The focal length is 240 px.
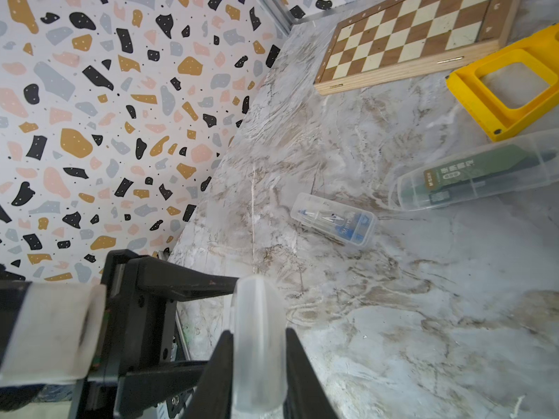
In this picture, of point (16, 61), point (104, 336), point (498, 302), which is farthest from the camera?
point (16, 61)

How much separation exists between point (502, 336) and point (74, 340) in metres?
0.279

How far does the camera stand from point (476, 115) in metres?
0.253

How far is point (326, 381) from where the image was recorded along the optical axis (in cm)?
27.0

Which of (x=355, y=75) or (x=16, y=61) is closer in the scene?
(x=355, y=75)

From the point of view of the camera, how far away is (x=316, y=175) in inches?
15.15

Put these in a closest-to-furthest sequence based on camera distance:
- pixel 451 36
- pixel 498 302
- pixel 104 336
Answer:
pixel 104 336, pixel 498 302, pixel 451 36

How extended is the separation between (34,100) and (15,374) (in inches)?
24.52

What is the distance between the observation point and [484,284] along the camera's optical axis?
21.6 cm

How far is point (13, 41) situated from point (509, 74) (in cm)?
76.9

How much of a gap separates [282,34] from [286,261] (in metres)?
0.613

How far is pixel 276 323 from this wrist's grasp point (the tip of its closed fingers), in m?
0.010

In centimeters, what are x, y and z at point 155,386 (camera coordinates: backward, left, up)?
(-13.1, 7.3, -9.6)

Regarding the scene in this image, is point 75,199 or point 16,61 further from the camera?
point 75,199

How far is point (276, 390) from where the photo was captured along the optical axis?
0.081 m

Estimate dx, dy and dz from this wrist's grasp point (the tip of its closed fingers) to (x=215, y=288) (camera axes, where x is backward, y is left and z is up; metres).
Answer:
(-0.073, 0.039, -0.004)

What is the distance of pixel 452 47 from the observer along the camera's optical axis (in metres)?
0.277

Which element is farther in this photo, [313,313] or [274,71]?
[274,71]

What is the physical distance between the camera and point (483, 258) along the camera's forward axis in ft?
0.732

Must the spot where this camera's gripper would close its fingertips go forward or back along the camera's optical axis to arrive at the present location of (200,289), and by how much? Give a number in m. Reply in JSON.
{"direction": "forward", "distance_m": 0.069}

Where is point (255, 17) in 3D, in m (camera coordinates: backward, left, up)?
(-0.613, 0.066, 0.474)

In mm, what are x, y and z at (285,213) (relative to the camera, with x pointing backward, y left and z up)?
(-399, -8, -6)

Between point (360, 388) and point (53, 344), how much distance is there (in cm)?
26.6

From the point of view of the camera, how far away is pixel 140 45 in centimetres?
50.3

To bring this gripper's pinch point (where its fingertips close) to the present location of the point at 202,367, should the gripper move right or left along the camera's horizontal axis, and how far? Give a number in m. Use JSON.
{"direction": "left", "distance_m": 0.041}

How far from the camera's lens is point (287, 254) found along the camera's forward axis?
36.9 centimetres

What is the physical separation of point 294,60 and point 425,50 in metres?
0.324
